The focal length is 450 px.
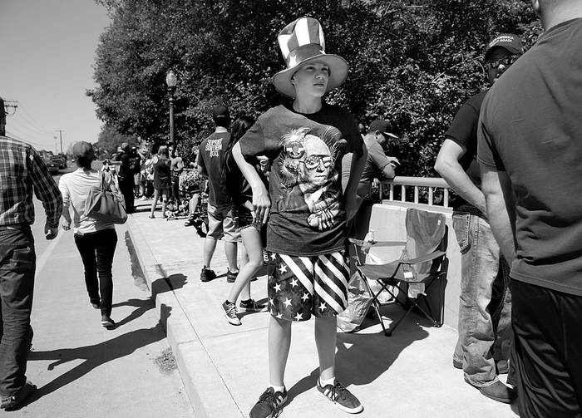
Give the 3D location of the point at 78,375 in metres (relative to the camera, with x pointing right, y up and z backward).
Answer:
(-1.75, -1.37, -3.70)

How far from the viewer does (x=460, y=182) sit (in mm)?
2680

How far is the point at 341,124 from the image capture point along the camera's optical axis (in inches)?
106

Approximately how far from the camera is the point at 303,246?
2.60 meters

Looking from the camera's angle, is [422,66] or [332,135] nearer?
[332,135]

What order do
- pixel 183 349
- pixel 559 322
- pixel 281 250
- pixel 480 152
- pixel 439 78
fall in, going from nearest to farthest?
1. pixel 559 322
2. pixel 480 152
3. pixel 281 250
4. pixel 183 349
5. pixel 439 78

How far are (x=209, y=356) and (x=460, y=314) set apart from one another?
190cm

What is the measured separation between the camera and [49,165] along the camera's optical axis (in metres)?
54.0

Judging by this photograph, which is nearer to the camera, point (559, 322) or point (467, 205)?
point (559, 322)

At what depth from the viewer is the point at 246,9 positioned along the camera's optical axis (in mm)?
9266

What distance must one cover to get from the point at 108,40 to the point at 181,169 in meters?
23.6

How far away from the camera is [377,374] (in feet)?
10.4

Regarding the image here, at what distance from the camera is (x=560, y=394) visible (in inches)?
54.6

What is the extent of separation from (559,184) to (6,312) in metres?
3.51

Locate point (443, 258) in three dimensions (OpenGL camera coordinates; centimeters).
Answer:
(133, -43, -393)

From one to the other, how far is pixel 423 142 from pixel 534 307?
8.66 metres

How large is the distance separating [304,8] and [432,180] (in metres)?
6.21

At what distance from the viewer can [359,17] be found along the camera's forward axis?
9719mm

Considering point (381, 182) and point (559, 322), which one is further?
point (381, 182)

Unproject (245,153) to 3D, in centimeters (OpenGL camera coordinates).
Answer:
(-27, 33, -269)

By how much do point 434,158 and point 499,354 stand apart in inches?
279

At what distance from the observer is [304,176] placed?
2.57 metres

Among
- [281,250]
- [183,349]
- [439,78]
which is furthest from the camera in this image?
[439,78]
